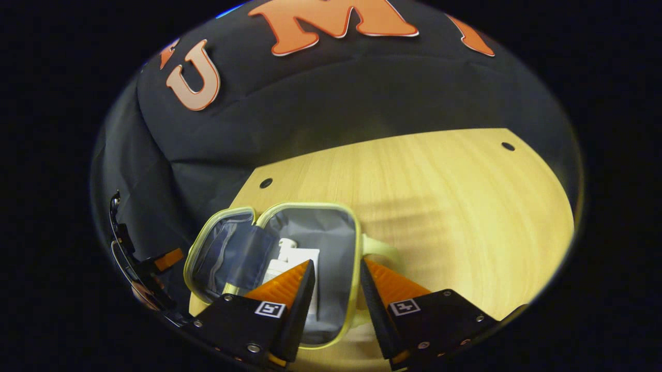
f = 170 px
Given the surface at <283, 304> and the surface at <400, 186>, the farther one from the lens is the surface at <400, 186>.
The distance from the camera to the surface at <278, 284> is 3.9 inches.
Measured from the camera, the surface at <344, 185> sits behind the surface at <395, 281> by 11.9 inches.
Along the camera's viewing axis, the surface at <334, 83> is 12.6 inches out.
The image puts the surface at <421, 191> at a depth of 12.2 inches.
